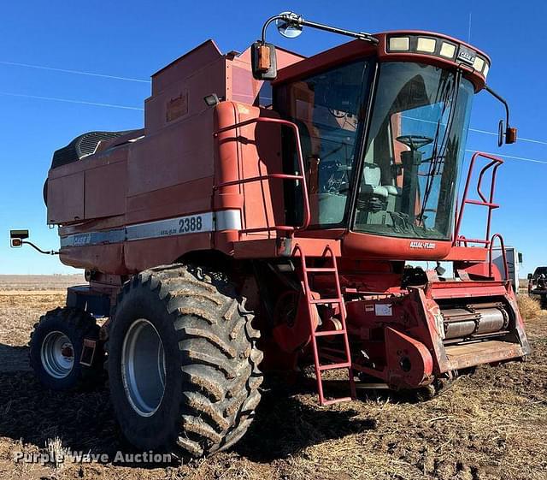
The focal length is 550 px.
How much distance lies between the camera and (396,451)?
13.4ft

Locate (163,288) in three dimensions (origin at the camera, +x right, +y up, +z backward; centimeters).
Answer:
(-84, -37, -422)

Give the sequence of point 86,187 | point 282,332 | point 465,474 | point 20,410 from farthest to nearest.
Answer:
point 86,187 → point 20,410 → point 282,332 → point 465,474

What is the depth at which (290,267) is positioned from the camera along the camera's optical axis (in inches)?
190

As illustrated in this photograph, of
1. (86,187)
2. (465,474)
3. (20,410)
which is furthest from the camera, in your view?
(86,187)

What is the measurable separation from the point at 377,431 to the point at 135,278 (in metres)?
2.38

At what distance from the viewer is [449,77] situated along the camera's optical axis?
190 inches

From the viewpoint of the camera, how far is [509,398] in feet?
18.4

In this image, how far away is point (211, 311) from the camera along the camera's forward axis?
4.03 metres

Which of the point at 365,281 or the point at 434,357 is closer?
the point at 434,357

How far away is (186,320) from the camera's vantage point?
12.9 ft

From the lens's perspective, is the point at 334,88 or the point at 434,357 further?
the point at 334,88

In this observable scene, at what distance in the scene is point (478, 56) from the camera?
16.2 feet

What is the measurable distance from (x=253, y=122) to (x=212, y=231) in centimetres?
101

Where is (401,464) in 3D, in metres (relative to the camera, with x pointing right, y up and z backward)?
(0.89, -1.57, -3.87)

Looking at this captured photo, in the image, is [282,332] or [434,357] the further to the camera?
[282,332]

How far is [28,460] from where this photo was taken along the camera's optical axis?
13.6ft

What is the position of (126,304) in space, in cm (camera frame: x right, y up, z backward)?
(-123, -54, -462)

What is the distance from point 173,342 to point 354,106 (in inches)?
95.9

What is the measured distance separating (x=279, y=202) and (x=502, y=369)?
382 centimetres

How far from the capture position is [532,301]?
17578 mm

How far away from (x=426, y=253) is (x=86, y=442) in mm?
3326

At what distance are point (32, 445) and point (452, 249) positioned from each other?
4203 millimetres
